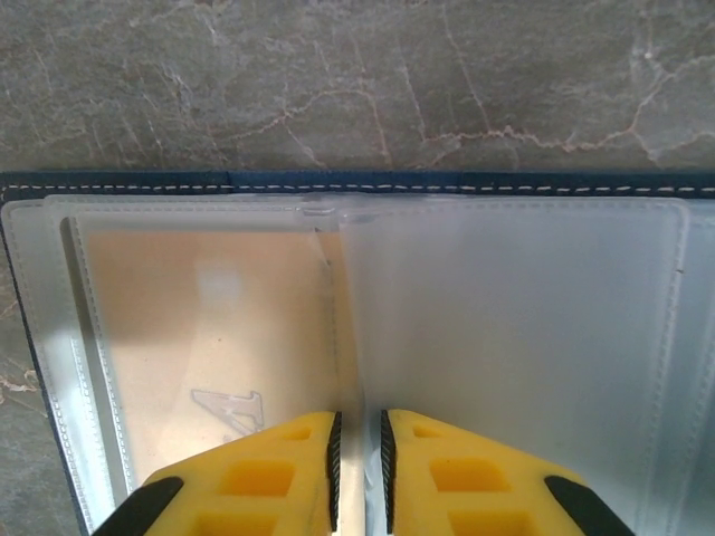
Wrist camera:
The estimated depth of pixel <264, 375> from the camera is 9 centimetres.
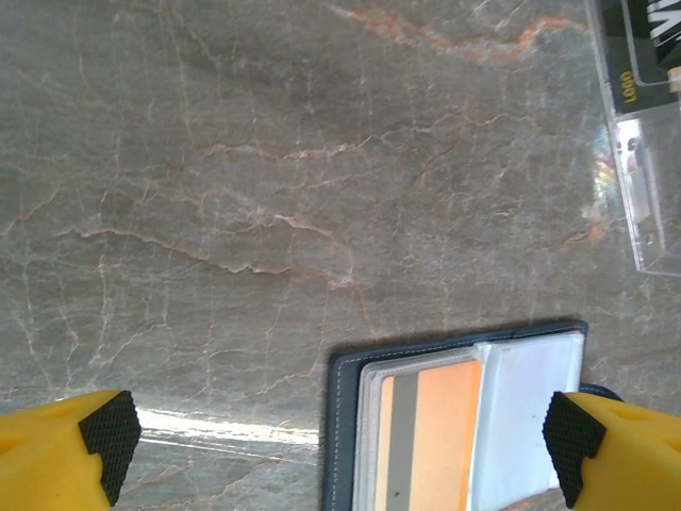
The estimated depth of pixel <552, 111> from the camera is 20 centimetres.
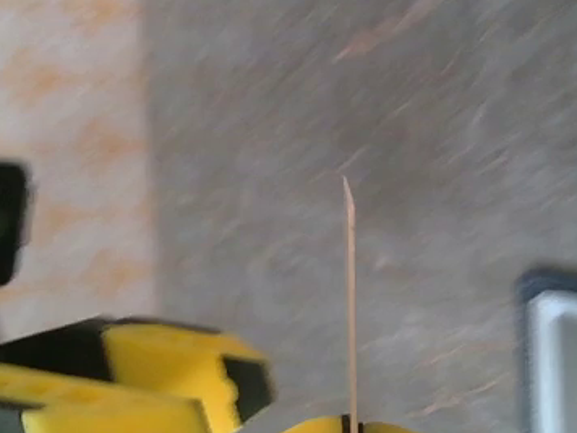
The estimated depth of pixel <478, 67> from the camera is 22 centimetres.
